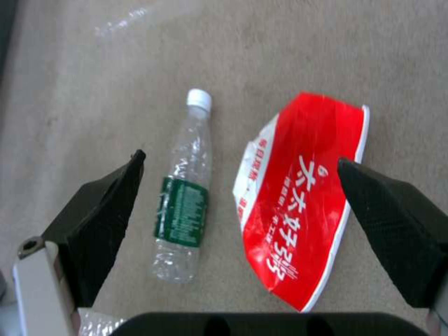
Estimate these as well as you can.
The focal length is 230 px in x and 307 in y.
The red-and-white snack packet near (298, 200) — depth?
About 8.2 in.

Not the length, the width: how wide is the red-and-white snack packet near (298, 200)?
About 4.0 in.

